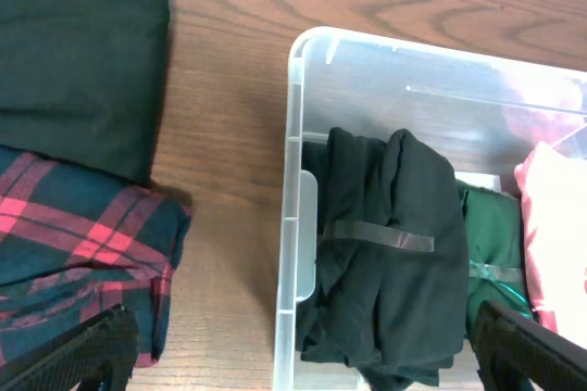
**Question:** To bring the black garment at <381, 315> to the pink garment at <584, 265>, is the motion to the right or to the left in the image?
**Answer:** right

**Question:** To land on the black garment at <381, 315>, should the green garment at <489, 207> move up or down on screen?
**Answer:** down

**Question:** Is the green garment at <489, 207> sitting left or right of the pink garment at <584, 265> in the photo?
**Answer:** left

**Question:** To narrow the gripper's gap from the plaid at <64, 237>, is a move to the left or to the right needed?
**Answer:** left

**Question:** Picture-wise, does getting the plaid at <64, 237> to the black garment at <381, 315> require moving it down or up?
**Answer:** down

